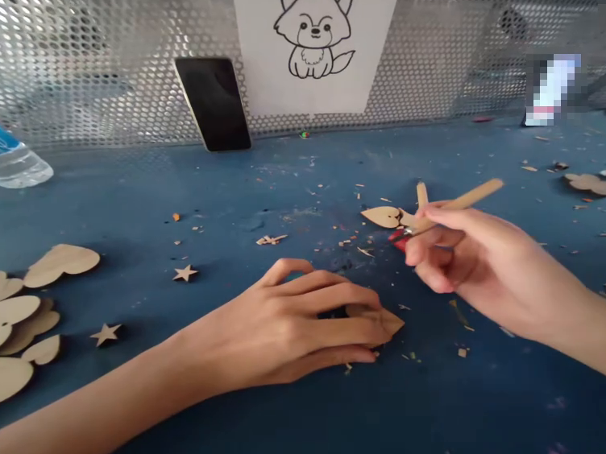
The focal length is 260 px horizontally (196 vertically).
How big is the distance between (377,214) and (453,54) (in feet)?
1.364

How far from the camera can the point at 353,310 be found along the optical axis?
222mm

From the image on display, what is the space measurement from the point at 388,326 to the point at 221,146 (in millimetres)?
403

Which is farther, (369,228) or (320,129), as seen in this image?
(320,129)

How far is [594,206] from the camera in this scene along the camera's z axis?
0.338 metres

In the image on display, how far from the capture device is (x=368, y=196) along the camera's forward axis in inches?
13.69

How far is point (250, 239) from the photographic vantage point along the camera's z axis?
29.6 centimetres

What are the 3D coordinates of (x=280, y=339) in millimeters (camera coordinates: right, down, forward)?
(-13, 91, 163)

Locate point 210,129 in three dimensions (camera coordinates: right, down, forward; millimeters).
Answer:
(-144, -201, 396)

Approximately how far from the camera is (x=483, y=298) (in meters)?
0.191

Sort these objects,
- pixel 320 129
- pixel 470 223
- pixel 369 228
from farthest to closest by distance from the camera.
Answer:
pixel 320 129, pixel 369 228, pixel 470 223

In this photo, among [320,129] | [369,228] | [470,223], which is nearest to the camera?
[470,223]

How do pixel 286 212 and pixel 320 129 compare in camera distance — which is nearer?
pixel 286 212

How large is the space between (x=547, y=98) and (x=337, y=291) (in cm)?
70.2

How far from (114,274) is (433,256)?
301 mm

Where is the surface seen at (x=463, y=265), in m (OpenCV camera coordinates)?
(0.131, 0.041, 0.205)

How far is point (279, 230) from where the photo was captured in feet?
1.013

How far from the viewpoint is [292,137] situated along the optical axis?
480 mm

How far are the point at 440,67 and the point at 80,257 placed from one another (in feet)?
2.101

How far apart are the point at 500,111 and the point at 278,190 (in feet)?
2.140

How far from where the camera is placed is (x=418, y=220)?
198mm

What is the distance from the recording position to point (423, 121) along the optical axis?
52.1 cm
